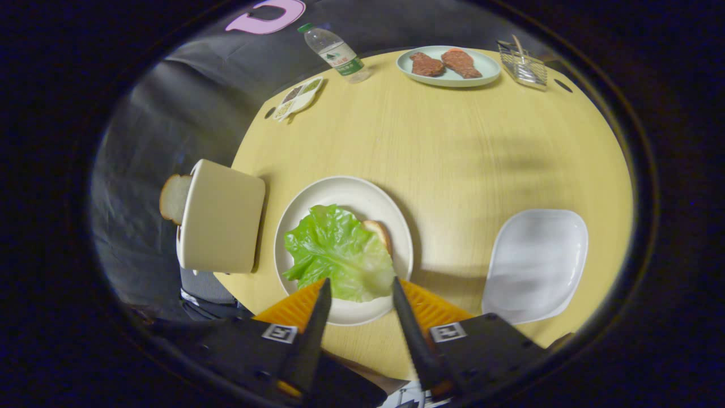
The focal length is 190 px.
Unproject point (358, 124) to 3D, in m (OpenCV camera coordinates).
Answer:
(-0.015, -0.172, 0.287)

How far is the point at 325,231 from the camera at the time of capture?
0.219 m

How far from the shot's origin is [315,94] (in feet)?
1.282

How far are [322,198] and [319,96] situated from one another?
1.113 ft

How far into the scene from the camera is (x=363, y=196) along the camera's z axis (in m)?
0.229

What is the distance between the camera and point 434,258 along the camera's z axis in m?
0.192

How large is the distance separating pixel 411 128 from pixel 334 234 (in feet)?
0.657

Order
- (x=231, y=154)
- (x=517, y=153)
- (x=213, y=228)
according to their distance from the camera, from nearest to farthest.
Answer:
(x=517, y=153), (x=213, y=228), (x=231, y=154)

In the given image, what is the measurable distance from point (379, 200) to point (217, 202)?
0.919 ft

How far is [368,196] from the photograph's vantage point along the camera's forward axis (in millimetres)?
223

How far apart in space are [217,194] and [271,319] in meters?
0.292

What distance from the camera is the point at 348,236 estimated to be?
0.209 metres

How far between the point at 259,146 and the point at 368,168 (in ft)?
1.295

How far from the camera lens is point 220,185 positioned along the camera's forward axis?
253mm

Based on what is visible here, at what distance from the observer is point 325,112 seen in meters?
0.340

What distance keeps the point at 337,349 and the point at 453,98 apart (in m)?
0.490

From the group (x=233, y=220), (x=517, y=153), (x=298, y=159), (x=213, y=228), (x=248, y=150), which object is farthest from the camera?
(x=248, y=150)

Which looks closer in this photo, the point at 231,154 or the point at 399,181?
the point at 399,181

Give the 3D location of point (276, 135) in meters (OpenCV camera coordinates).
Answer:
(-0.238, -0.229, 0.411)

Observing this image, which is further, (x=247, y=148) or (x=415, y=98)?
(x=247, y=148)

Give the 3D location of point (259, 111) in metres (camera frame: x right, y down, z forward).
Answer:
(-0.455, -0.487, 0.579)

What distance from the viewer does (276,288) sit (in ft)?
0.966

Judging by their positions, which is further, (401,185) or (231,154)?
(231,154)
